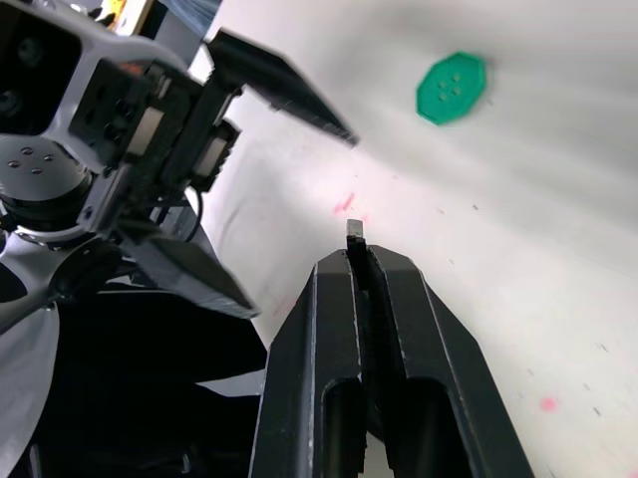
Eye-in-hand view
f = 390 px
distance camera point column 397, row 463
0.065 m.
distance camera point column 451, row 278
0.208 m.
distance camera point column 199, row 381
0.787 m.
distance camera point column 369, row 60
0.298 m.
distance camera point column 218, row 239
0.401 m.
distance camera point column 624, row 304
0.153 m.
